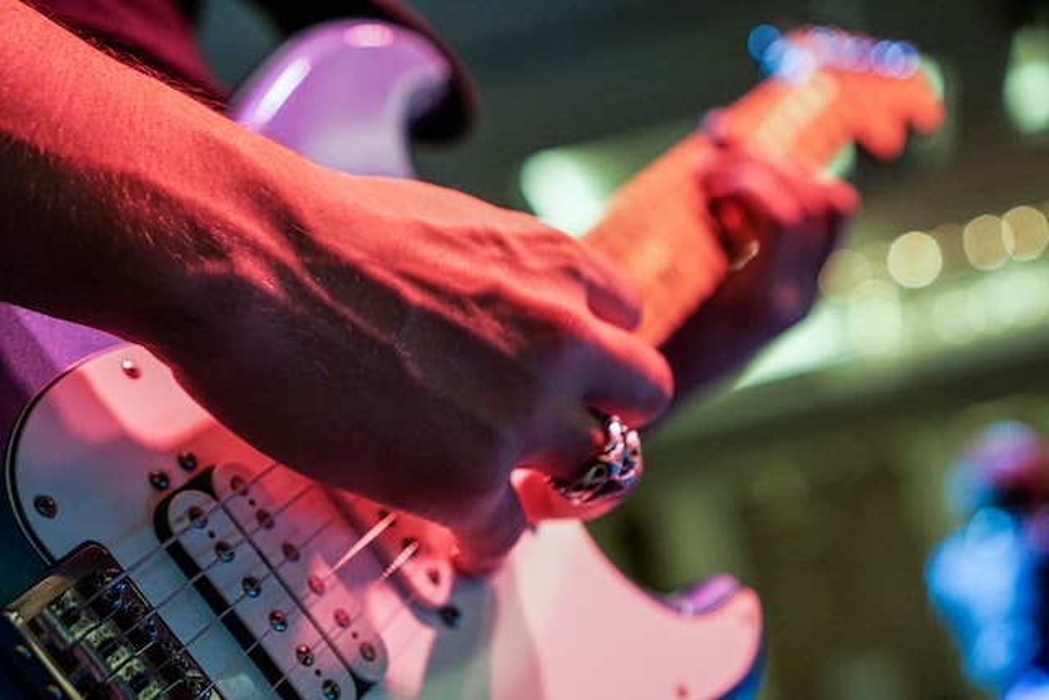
Operator: How wide must the gripper open to fit around the guitar headstock @ (831, 95)?
A) 8.1 centimeters
B) 4.3 centimeters
Robot: A)
Operator: How far into the scene is the guitar headstock @ (831, 95), counting from the camera?
A) 797.4 centimeters
B) 115.4 centimeters
C) 219.9 centimeters
D) 418.7 centimeters
Robot: B)
